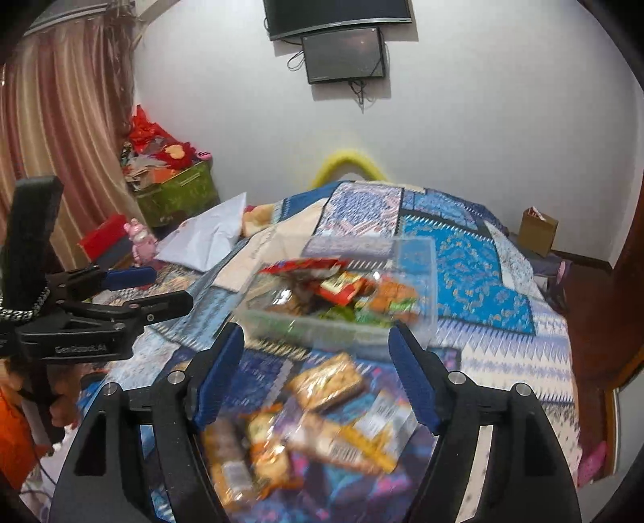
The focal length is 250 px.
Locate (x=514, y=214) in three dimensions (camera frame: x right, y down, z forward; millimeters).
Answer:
(1172, -308, 1085)

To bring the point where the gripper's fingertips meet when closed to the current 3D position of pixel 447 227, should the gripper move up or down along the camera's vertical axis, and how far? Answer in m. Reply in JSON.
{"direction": "up", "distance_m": 0.122}

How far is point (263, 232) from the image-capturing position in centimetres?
58.6

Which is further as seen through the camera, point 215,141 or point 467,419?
point 215,141

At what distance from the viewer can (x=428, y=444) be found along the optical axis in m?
0.19

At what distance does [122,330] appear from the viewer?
98 millimetres

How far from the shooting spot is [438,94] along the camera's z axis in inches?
34.83

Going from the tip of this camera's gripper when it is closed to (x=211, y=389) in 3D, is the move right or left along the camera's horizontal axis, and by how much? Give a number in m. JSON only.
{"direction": "left", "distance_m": 0.035}

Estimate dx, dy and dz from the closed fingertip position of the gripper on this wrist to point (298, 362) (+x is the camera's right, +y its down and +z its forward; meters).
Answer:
(-0.023, 0.088, 0.180)

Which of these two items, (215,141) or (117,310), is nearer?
(117,310)

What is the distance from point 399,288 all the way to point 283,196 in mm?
1399

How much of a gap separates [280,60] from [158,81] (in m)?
1.08

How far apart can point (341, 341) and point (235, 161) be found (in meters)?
1.58

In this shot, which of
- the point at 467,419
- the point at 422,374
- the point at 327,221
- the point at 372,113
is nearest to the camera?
the point at 467,419

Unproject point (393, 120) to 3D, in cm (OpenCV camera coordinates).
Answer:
(39.9, -74.9, 106.2)

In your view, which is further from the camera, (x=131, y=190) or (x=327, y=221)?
(x=131, y=190)

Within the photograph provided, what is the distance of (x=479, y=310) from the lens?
12.03 inches

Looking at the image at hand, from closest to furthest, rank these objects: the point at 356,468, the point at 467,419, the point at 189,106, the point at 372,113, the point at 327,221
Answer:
1. the point at 467,419
2. the point at 356,468
3. the point at 327,221
4. the point at 372,113
5. the point at 189,106

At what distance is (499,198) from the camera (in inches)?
42.45

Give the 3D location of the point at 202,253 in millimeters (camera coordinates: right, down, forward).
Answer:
(-414, -50, 852)

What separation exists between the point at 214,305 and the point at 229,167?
142.9 cm

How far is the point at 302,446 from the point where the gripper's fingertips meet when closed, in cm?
14.0

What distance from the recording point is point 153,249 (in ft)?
3.06

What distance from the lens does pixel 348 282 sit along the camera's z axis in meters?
0.34

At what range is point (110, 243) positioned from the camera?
2.791 feet

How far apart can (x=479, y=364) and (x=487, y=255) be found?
0.26 m

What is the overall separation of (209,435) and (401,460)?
0.656 feet
